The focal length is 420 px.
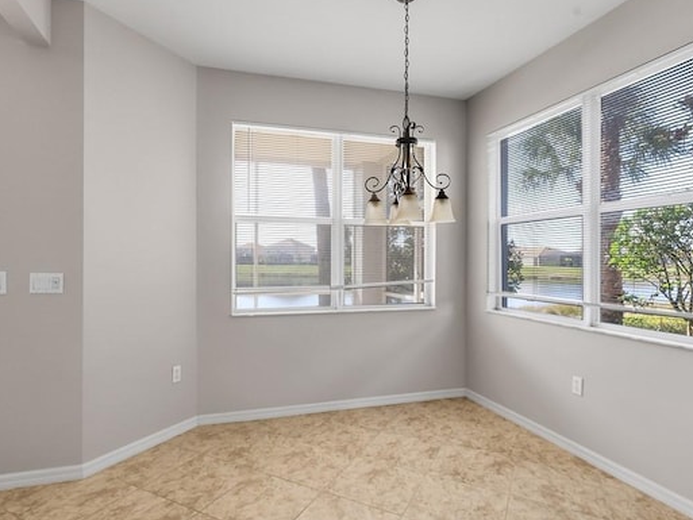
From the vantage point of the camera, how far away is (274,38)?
285 cm

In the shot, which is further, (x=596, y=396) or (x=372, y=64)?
(x=372, y=64)

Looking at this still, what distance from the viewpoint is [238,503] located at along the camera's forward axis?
215 cm

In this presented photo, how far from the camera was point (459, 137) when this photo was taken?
3.99 metres

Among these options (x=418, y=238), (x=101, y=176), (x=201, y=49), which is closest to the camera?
(x=101, y=176)

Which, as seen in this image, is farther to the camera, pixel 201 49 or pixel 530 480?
pixel 201 49

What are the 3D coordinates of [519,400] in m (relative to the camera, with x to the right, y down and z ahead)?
(1.35, 1.11, 3.34)

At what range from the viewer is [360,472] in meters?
2.51

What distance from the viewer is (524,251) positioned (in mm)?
3431

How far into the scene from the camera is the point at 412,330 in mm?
3830

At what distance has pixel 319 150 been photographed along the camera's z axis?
364 cm

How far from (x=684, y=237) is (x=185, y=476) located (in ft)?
9.99

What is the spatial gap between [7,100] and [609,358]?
379cm

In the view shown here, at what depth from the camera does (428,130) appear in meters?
3.91

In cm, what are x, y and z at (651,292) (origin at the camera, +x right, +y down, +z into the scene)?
(171, 18, 243)

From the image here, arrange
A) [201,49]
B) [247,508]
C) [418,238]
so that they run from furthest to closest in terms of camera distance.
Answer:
1. [418,238]
2. [201,49]
3. [247,508]

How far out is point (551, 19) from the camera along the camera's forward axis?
2684 millimetres

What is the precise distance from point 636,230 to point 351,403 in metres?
2.43

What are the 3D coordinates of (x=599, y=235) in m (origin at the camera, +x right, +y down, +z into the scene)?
(1.62, -0.15, 2.77)

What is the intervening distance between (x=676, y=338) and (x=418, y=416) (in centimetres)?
187

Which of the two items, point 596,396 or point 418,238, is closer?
point 596,396

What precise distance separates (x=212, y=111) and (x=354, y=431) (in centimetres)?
269

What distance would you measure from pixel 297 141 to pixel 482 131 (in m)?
1.63
